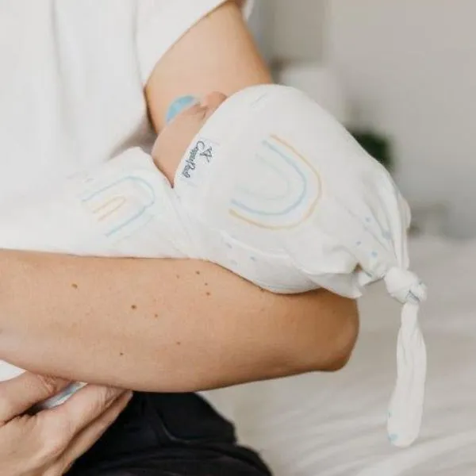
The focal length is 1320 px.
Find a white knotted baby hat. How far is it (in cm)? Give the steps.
Pixel: (312, 212)
Opposite edges: (226, 101), (423, 399)
Apparent size = sqrt((423 - 226)^2 + (399 - 101)^2) = 357 px
True size: about 22.4 cm
Depth = focal length * true size / apparent size = 1320 * 22.4 / 357 = 82.8 cm
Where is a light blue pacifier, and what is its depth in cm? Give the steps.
Pixel: (179, 106)
Opposite edges: (165, 117), (193, 96)
Apparent size = sqrt((193 - 165)^2 + (117 - 96)^2) = 35 px
True size: about 2.6 cm
Depth = focal length * true size / apparent size = 1320 * 2.6 / 35 = 98.1 cm
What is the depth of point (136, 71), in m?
1.025
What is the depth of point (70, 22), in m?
1.016
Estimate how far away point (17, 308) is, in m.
0.878
